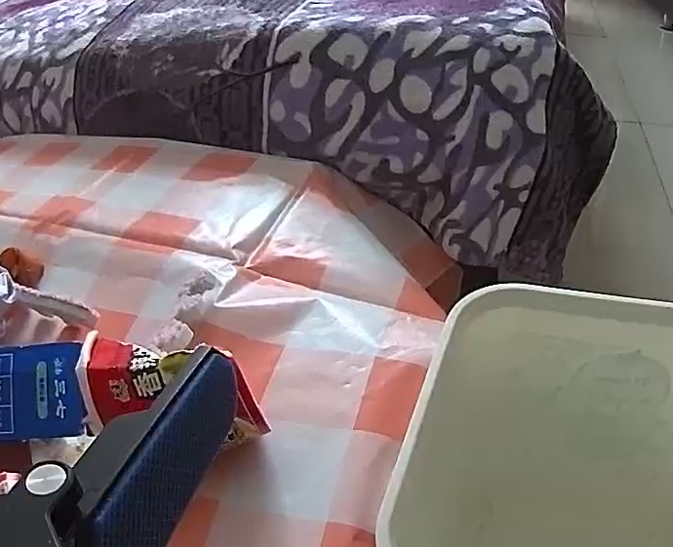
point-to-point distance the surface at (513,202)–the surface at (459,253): 7 cm
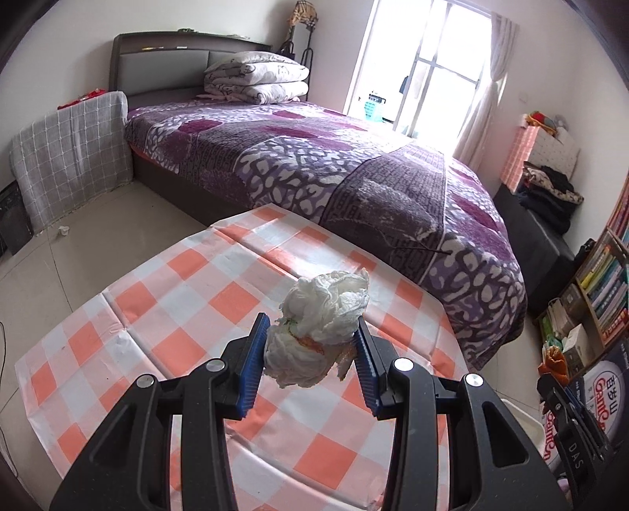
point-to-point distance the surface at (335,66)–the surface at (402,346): 270 cm
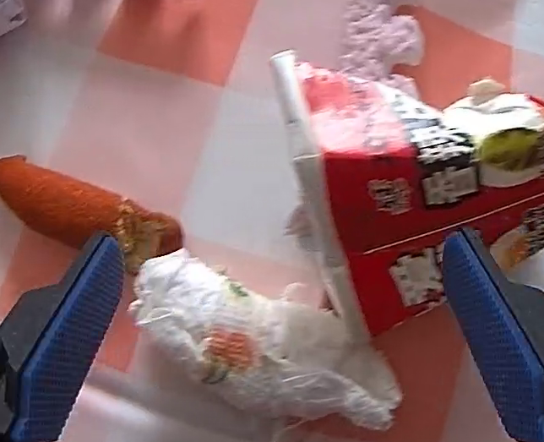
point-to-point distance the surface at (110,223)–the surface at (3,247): 5 cm
